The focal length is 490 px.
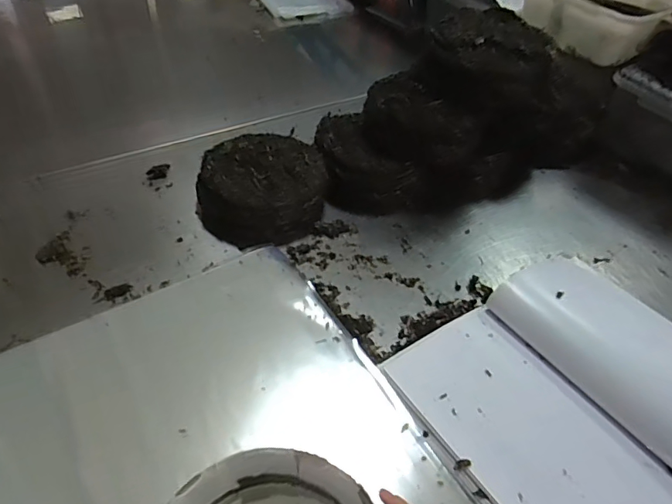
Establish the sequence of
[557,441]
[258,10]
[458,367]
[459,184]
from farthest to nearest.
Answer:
[258,10] > [459,184] > [458,367] > [557,441]

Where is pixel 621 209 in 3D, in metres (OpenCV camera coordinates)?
(0.556, -0.081, 0.967)

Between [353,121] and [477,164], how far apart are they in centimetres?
25.6

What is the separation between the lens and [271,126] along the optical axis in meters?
1.09

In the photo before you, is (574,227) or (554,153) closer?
(574,227)

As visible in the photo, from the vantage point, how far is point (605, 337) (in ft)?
2.17

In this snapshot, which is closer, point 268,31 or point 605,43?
point 605,43

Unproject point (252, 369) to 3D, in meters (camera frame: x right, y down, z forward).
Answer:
(-0.107, 0.151, 0.617)

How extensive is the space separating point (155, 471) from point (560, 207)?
81.7 cm

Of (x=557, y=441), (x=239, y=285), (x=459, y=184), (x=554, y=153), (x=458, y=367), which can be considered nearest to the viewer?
(x=557, y=441)

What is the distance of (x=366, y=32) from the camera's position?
5.550 ft

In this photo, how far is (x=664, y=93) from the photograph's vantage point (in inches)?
39.15

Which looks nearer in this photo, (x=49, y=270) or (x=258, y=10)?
(x=49, y=270)

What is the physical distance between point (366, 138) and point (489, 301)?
0.36 meters

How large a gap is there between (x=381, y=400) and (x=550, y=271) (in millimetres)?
331

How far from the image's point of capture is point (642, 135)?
105.6 cm

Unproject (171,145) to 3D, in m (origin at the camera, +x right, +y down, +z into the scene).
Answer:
(-0.339, -0.218, 1.010)

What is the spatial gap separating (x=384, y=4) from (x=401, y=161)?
3.244ft

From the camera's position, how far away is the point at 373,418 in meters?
0.59

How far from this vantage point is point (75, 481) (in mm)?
513

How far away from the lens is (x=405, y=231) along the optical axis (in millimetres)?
856

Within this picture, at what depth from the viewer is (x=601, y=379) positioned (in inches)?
24.75

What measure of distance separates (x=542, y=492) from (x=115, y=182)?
83.8cm
